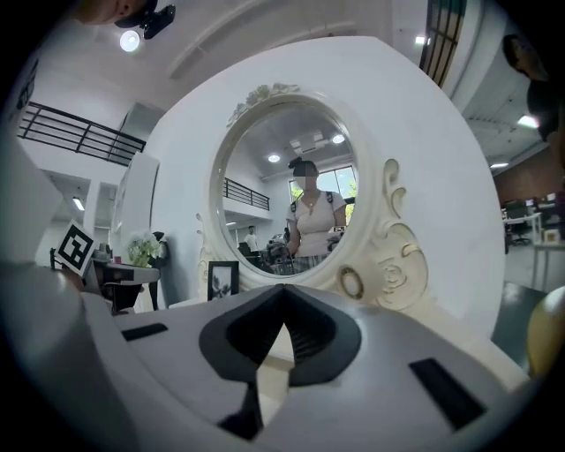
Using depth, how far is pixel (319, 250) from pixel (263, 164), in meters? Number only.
0.338
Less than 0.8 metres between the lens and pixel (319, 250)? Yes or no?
Yes.
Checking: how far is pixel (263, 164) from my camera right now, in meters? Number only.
0.444
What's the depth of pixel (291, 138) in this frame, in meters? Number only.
0.408
